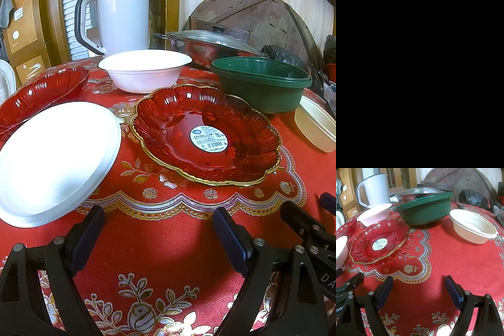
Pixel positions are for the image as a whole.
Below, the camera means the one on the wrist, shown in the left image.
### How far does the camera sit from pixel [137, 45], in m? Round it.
about 0.31 m

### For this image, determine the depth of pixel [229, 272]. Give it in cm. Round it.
about 10 cm

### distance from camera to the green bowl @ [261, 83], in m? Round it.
about 0.15 m

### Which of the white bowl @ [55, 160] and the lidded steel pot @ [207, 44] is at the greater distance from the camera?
the lidded steel pot

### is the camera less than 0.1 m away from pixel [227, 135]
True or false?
false

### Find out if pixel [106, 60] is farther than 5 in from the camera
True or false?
true

